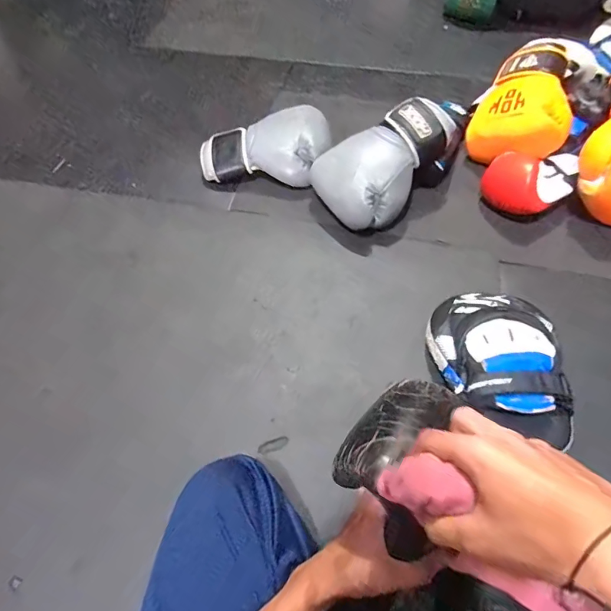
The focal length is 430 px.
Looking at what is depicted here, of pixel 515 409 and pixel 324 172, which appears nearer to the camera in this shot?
pixel 515 409

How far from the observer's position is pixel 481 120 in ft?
2.88

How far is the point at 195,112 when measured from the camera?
117.3 cm

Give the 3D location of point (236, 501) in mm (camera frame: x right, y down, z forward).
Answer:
(-76, 216, 476)

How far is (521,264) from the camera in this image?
2.576 feet

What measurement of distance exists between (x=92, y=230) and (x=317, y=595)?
0.78 meters

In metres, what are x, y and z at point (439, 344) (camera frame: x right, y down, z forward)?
(0.199, 0.058, 0.645)

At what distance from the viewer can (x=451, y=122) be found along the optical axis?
31.92 inches

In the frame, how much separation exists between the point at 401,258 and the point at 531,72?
1.632 feet

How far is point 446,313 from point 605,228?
43.7 cm

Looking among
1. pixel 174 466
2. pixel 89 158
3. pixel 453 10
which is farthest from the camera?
pixel 453 10

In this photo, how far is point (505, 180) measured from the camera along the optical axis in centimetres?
79.5

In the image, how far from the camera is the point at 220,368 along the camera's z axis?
74.8 centimetres

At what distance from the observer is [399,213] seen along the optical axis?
2.667 ft

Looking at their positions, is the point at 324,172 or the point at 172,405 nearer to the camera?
the point at 172,405

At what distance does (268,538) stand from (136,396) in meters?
0.36

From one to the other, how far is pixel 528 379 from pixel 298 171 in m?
0.57

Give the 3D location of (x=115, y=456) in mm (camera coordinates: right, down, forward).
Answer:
(-296, 235, 676)

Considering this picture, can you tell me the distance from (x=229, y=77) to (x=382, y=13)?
2.238ft

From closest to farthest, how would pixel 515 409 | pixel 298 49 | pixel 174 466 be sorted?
pixel 515 409, pixel 174 466, pixel 298 49

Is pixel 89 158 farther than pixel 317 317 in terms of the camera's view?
Yes

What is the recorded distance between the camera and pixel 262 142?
87.9cm

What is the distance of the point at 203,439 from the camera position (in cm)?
73.7
